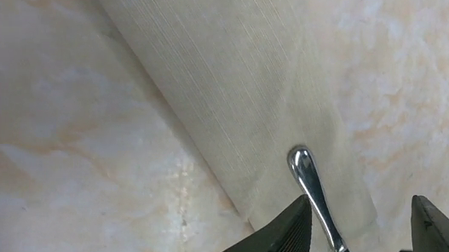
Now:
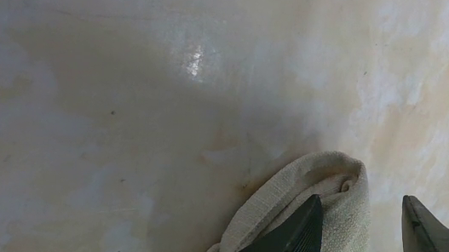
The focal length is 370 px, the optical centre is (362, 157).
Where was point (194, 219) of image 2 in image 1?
out of view
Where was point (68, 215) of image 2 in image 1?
out of view
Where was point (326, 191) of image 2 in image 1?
out of view
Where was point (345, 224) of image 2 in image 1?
out of view
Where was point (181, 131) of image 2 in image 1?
out of view
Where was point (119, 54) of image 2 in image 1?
out of view
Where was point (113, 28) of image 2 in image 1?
out of view
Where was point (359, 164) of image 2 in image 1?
out of view
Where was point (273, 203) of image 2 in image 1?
out of view
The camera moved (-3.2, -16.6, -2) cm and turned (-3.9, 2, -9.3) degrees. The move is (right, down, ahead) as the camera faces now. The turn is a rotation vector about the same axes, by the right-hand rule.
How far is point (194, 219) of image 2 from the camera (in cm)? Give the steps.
In image 1: out of view, so can't triangulate
Depth by eye ≈ 13.0 cm
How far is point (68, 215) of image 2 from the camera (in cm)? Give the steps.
In image 1: out of view, so can't triangulate
Depth by eye ≈ 9.9 cm
